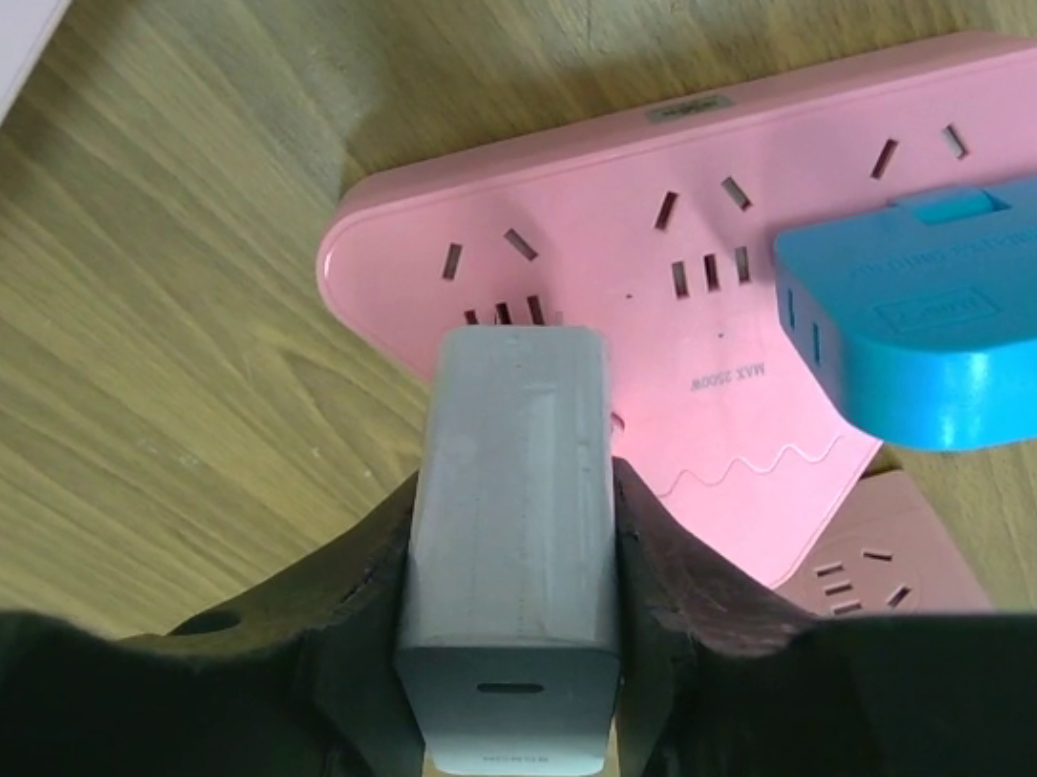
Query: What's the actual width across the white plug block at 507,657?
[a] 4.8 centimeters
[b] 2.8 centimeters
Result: b
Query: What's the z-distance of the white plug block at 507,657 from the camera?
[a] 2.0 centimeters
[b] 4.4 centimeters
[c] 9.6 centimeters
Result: c
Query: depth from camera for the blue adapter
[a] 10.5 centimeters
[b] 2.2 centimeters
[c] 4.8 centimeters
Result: a
